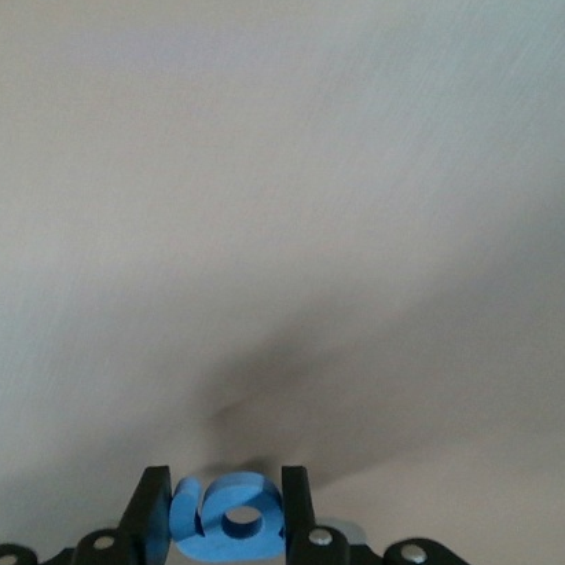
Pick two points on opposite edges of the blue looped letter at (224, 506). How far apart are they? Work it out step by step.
Actual size: about 2.4 cm
Endpoints: (222, 476), (229, 561)
Size in the image = sqrt((229 - 222)^2 + (561 - 476)^2) = 85 px
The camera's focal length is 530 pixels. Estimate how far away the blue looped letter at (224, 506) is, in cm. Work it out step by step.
Distance = focal length * actual size / size in the image = 530 * 2.4 / 85 = 15.0 cm
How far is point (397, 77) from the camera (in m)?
0.160
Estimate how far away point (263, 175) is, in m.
0.167
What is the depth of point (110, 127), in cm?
16.7
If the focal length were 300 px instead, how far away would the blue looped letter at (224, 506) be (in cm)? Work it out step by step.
Distance = focal length * actual size / size in the image = 300 * 2.4 / 85 = 8.5 cm
